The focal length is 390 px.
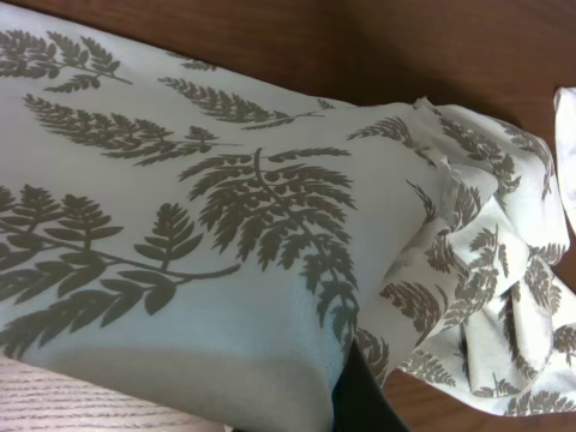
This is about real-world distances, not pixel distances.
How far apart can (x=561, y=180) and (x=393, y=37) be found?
20.5 centimetres

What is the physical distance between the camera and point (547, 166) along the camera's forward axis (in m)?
0.292

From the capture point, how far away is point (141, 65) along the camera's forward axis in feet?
0.776

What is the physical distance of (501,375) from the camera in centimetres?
28.3

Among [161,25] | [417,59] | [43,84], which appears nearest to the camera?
[43,84]

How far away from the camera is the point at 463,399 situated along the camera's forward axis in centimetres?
29.3

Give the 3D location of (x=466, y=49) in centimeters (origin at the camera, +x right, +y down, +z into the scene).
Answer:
(14.8, -13.8, 30.9)

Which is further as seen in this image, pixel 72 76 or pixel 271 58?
pixel 271 58

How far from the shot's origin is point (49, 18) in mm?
230

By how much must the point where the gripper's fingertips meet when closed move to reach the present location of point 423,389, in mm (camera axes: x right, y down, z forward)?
(100, 104, 207)

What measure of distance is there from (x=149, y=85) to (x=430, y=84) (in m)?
0.207

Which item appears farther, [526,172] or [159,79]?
[526,172]

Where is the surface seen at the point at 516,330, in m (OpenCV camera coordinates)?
(0.180, 0.090, 0.290)

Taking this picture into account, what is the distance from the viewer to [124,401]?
24.8 cm

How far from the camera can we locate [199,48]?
0.257 m

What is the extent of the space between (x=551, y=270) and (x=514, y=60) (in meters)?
0.192

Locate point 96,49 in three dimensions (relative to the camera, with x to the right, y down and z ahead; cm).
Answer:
(-10.9, -9.6, 23.3)

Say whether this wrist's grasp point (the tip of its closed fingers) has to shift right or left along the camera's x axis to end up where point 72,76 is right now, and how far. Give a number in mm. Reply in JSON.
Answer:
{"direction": "left", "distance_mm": 123}

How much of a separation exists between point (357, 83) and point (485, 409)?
27.9 cm

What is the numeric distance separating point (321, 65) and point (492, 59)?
6.21 inches

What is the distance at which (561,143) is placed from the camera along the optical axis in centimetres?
33.5

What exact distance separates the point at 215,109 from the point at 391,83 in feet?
0.465

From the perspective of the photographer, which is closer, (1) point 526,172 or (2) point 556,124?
(1) point 526,172

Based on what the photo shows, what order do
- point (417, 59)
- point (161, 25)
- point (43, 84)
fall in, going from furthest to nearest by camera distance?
point (417, 59), point (161, 25), point (43, 84)

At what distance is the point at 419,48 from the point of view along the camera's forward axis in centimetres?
29.8

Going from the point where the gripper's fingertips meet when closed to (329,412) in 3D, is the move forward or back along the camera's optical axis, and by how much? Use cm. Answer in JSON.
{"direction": "back", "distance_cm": 3.6}

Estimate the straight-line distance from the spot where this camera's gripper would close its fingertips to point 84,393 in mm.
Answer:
208
